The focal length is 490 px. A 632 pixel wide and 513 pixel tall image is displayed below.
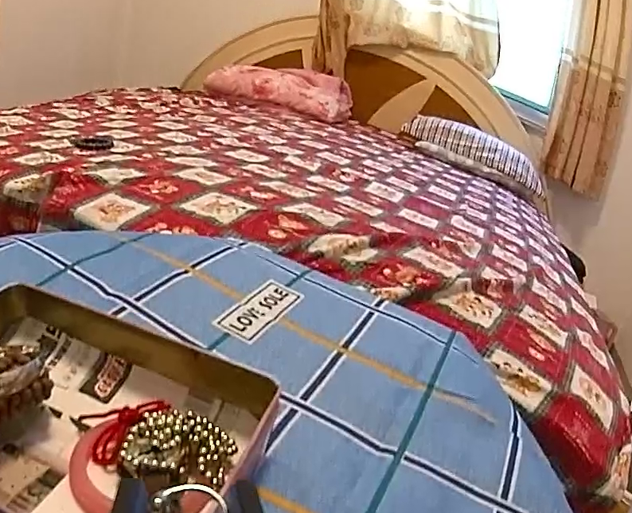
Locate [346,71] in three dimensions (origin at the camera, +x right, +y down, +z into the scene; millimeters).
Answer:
(197, -930, 2335)

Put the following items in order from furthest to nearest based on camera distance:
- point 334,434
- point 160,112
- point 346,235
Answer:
point 160,112, point 346,235, point 334,434

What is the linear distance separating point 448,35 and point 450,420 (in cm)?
220.0

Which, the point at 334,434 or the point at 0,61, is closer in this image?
the point at 334,434

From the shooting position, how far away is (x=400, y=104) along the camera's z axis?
2.302m

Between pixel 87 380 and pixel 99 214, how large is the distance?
1.167 ft

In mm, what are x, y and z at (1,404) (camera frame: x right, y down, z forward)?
(-159, 71, 202)

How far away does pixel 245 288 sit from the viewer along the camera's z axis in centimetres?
43.5

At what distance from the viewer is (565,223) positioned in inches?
85.81

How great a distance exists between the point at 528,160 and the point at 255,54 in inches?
56.32

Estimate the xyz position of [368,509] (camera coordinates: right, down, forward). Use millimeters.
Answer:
(36, 138, 248)

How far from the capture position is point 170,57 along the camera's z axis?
2.589m

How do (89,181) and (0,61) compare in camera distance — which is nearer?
(89,181)

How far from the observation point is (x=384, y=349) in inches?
15.85

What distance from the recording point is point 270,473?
0.258 m

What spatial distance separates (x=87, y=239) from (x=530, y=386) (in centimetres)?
47.5

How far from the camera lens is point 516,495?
0.921ft

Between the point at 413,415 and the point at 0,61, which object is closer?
the point at 413,415

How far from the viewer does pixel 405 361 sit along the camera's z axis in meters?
0.393

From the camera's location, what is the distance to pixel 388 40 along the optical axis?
2184 mm

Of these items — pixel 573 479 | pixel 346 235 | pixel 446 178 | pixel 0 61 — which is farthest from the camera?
pixel 0 61

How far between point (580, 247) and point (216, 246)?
2.210 metres

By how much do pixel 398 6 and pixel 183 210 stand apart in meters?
1.980
